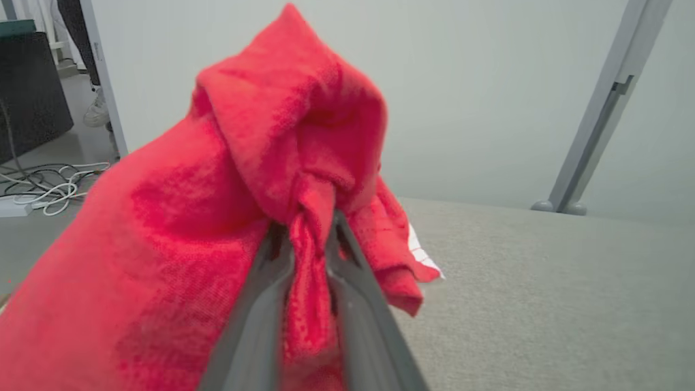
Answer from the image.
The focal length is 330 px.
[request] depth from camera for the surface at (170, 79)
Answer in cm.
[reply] Its depth is about 67.6 cm.
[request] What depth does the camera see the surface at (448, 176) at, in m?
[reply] About 0.737 m.
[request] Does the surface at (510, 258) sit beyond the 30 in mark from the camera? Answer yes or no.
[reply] no
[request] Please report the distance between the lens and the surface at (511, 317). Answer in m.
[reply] About 0.278 m.
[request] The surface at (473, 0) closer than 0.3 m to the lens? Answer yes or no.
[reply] no
